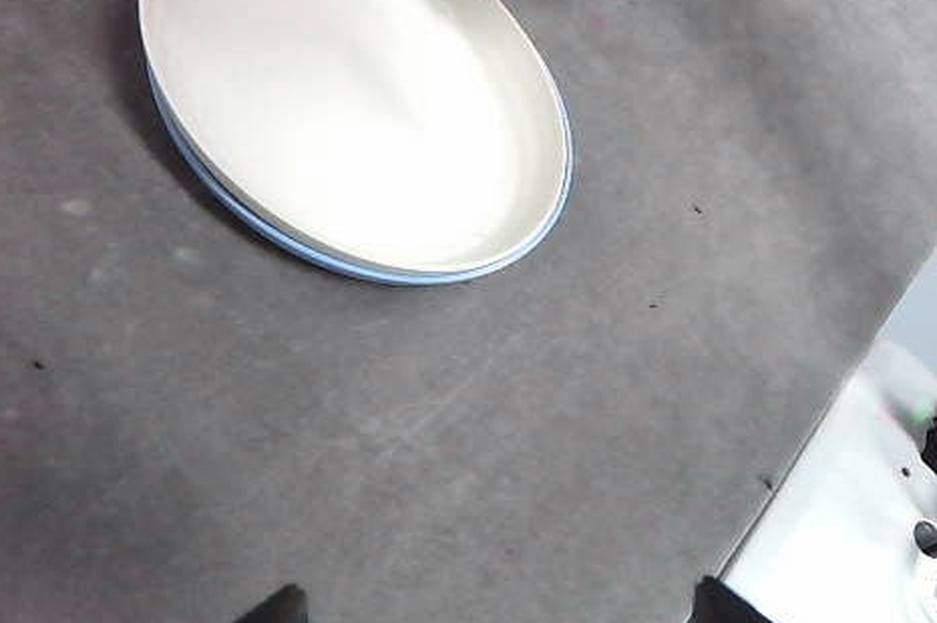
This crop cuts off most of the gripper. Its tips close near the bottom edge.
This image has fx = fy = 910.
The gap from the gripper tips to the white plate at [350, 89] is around 14.6 inches.
